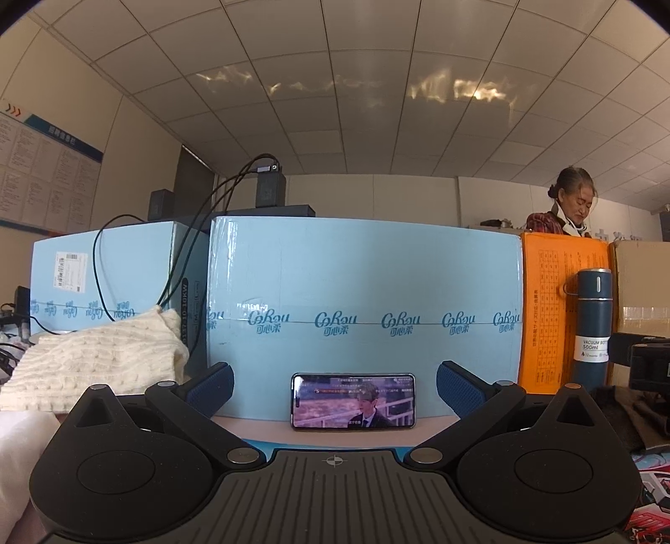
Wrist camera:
Question: How far does the surface at (291, 385) lie from the point of view of this shot?
1: 0.28 metres
2: 0.39 metres
Answer: 2: 0.39 metres

Question: what's the gap in depth from the surface at (399, 89) to the surface at (362, 183)
1: 4.73 metres
2: 1.96 metres
3: 3.05 metres
Answer: 2: 1.96 metres

Question: Straight-line distance, the surface at (351, 264) to the surface at (490, 184)?
1: 4.48 metres
2: 7.49 metres
Answer: 1: 4.48 metres

Question: Give me the direct distance from the surface at (399, 89) to the surface at (574, 260).
1: 2.48 metres
2: 3.48 metres
Answer: 1: 2.48 metres

